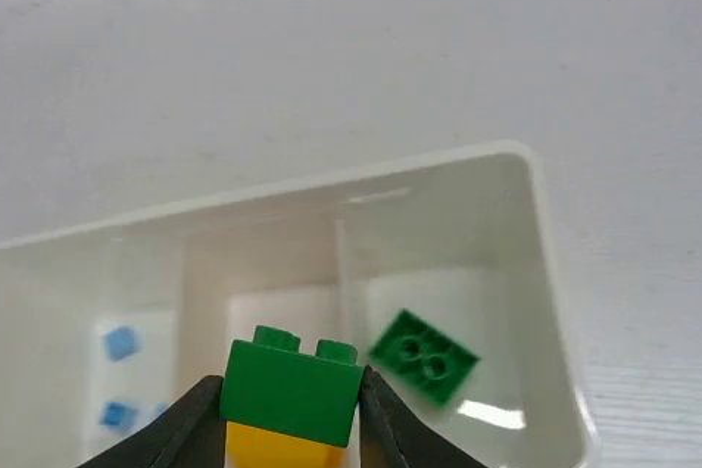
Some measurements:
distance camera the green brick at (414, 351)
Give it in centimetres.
29.5
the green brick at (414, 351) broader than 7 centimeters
nope
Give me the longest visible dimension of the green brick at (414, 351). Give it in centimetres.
4.5
